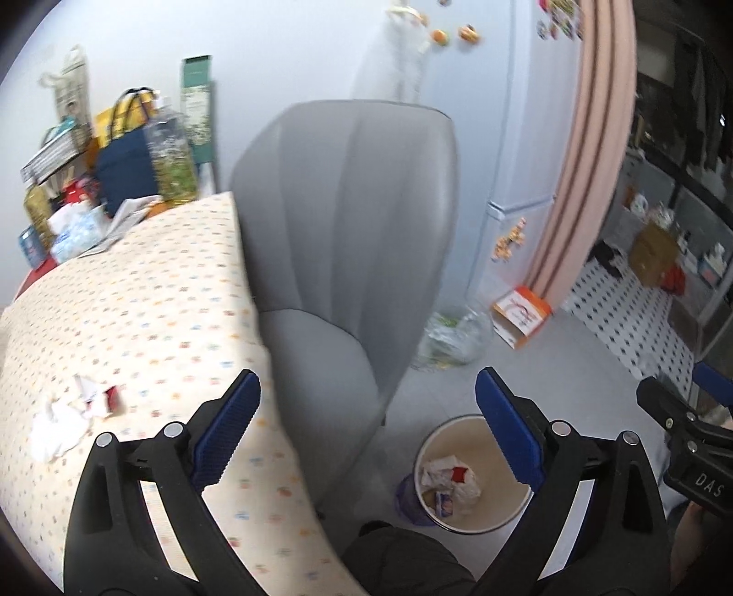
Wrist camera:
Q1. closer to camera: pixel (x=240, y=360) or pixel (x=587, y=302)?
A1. pixel (x=240, y=360)

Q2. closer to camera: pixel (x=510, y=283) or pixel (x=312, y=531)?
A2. pixel (x=312, y=531)

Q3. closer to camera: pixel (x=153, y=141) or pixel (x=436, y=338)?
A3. pixel (x=153, y=141)

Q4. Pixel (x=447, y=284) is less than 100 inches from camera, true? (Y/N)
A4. Y.

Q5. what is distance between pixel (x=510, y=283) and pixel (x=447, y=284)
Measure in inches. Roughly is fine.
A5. 12

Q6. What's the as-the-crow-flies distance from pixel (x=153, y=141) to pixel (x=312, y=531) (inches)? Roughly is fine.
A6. 24

